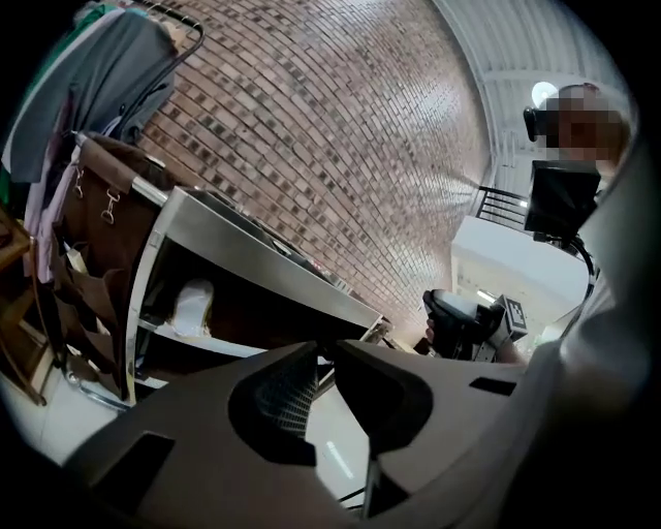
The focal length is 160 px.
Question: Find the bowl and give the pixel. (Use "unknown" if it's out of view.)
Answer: unknown

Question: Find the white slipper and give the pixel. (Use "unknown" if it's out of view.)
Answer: column 193, row 307

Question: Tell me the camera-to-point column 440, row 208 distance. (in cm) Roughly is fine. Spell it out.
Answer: one hundred forty-four centimetres

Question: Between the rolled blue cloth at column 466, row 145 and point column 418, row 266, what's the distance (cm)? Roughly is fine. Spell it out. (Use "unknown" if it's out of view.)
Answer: unknown

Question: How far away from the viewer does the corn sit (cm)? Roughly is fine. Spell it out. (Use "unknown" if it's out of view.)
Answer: unknown

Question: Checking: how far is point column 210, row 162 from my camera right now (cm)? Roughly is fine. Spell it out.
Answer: forty-nine centimetres

